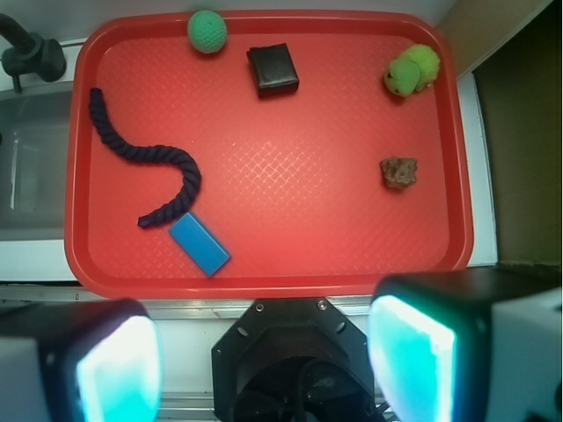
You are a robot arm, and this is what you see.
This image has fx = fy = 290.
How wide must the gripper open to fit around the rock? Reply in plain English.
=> Something like 3.2 centimetres.
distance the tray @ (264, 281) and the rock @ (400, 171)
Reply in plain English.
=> I'd say 17.3 centimetres.
